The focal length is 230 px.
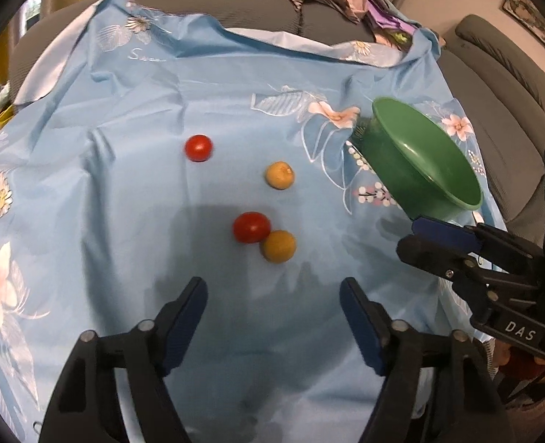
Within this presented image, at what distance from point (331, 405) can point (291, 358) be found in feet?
0.157

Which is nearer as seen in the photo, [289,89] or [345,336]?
[345,336]

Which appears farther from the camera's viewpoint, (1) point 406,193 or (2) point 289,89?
(2) point 289,89

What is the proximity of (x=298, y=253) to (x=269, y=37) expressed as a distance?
1.637ft

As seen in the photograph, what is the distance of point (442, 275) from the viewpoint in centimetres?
9.6

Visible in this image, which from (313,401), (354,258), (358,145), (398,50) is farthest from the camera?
(398,50)

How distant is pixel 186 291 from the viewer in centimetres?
9.4

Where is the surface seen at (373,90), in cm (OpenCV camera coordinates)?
(25.2, -33.2, 45.3)

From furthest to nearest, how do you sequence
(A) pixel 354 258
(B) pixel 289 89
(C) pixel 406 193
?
(B) pixel 289 89
(C) pixel 406 193
(A) pixel 354 258

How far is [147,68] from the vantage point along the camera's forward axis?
0.906 ft

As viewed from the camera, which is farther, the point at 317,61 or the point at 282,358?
the point at 317,61

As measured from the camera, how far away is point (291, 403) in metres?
0.111

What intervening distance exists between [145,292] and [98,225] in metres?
0.067

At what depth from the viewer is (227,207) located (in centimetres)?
19.4

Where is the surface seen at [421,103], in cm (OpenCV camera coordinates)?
(47.0, -37.7, 51.9)

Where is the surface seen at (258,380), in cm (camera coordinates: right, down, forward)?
(-1.0, 10.5, 12.1)

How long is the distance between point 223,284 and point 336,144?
192 millimetres

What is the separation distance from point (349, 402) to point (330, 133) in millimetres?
267

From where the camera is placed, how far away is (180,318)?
7.8 centimetres

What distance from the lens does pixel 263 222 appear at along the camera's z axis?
0.173 m

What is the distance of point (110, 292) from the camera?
0.124 m

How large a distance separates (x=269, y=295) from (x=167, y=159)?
0.163m

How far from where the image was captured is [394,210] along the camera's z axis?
20.0 cm
